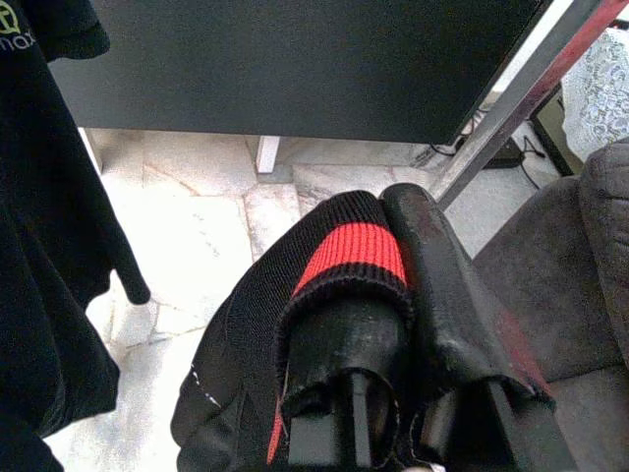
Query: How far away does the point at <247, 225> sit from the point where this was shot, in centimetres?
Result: The point at <247, 225> appears at a camera distance of 87.6 centimetres.
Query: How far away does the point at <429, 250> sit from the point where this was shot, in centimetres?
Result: The point at <429, 250> appears at a camera distance of 6.6 centimetres.
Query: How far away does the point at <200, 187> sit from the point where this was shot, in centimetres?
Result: The point at <200, 187> appears at a camera distance of 90.4 centimetres.
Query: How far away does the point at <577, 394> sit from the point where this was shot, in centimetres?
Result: The point at <577, 394> appears at a camera distance of 43.6 centimetres.
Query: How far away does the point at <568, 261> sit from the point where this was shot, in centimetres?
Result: The point at <568, 261> appears at a camera distance of 46.1 centimetres.
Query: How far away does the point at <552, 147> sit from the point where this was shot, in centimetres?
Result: The point at <552, 147> appears at a camera distance of 121.6 centimetres.
